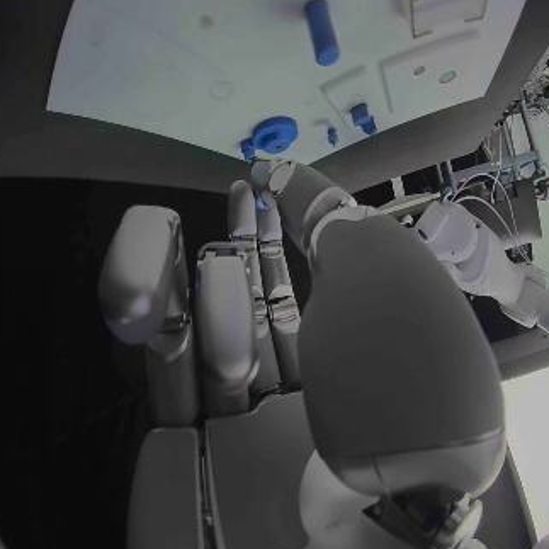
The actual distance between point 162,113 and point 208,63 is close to 7.0 cm.
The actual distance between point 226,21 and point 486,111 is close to 47.3 cm.
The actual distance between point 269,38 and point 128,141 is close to 17.7 cm.
